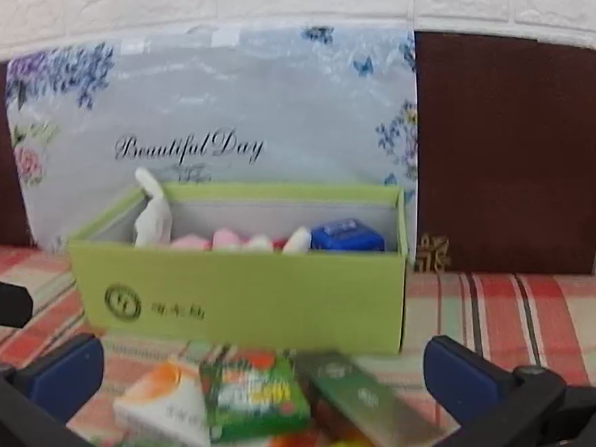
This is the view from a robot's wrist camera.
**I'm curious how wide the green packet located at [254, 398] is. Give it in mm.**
60 mm.

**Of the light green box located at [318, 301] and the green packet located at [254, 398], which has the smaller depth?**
The green packet.

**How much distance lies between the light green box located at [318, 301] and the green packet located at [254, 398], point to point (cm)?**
9.9 cm.

